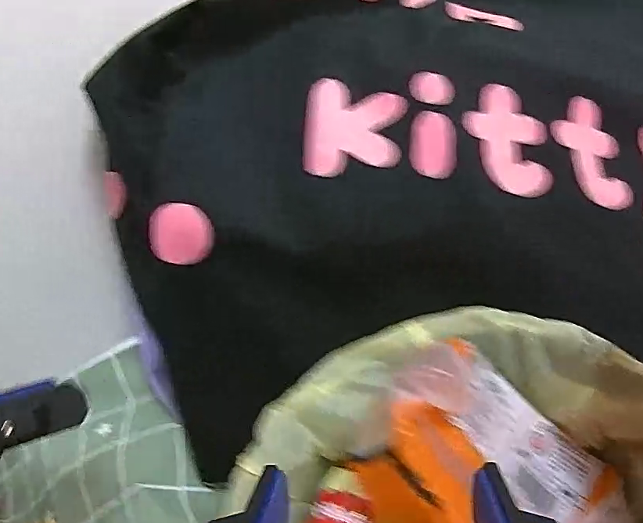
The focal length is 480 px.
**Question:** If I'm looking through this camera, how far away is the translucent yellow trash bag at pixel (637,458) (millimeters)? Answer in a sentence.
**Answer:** The depth of the translucent yellow trash bag at pixel (637,458) is 161 mm.

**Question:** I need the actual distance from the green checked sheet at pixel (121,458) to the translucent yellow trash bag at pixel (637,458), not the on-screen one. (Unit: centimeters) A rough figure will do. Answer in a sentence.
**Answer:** The distance from the green checked sheet at pixel (121,458) to the translucent yellow trash bag at pixel (637,458) is 33 cm.

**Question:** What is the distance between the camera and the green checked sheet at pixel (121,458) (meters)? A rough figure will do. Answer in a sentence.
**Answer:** In this image, the depth of the green checked sheet at pixel (121,458) is roughly 0.31 m.

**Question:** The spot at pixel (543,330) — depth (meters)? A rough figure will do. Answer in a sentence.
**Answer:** The distance from the camera to the spot at pixel (543,330) is 0.23 m.

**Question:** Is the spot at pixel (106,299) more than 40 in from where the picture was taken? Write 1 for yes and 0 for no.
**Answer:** 0

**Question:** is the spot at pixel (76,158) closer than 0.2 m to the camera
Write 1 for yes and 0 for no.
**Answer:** 0

